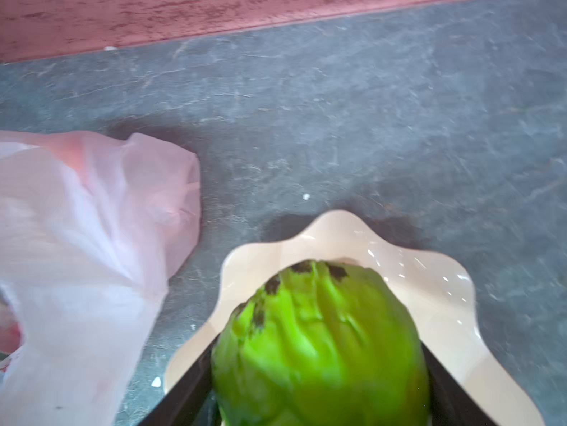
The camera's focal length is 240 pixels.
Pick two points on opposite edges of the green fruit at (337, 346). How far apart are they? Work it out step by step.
Physical span ≈ 6.4 cm
Endpoints: (215, 346), (420, 346)
Span in pixels = 420 - 215 = 205 px
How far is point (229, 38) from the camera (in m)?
0.40
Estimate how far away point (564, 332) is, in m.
0.21
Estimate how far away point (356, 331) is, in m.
0.07
